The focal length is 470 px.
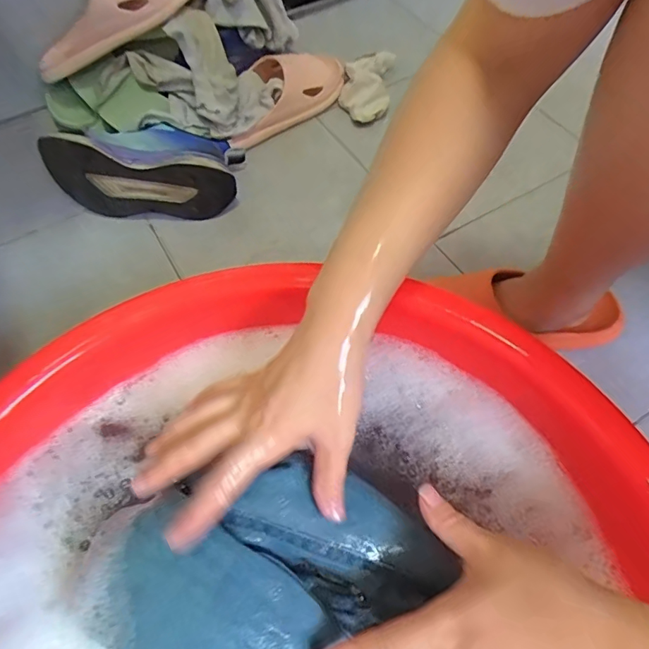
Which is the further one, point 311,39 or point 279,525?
point 311,39

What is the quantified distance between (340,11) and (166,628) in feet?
3.16

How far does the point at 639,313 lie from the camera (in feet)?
1.77

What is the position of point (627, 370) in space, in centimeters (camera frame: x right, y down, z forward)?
(32.2, 4.8, 50.2)

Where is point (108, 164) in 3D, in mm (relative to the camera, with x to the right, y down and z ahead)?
(-264, -195, 577)

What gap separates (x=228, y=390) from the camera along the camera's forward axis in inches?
12.97

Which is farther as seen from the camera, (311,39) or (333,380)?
(311,39)

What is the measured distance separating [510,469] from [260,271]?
24.4 centimetres

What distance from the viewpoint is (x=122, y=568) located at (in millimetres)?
284

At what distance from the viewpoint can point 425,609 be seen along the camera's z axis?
10.20 inches

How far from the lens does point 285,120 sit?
2.281 feet

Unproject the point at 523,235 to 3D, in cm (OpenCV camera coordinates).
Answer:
(26.4, -11.9, 62.7)

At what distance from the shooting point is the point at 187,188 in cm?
58.5

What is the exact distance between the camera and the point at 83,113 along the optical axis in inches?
28.42

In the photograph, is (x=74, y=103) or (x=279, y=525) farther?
(x=74, y=103)

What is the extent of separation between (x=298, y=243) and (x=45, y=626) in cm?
47.1

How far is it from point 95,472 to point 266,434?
152mm

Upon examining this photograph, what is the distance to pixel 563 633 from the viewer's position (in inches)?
8.89

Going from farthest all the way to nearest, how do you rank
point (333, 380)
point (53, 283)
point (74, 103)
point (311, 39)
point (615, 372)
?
point (311, 39) > point (74, 103) > point (53, 283) > point (615, 372) > point (333, 380)

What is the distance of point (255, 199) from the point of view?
2.132 ft

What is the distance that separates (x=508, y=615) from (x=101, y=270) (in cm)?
56.4

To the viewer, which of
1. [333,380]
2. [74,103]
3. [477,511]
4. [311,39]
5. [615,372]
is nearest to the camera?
[333,380]

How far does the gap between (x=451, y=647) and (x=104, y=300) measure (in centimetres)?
52.6
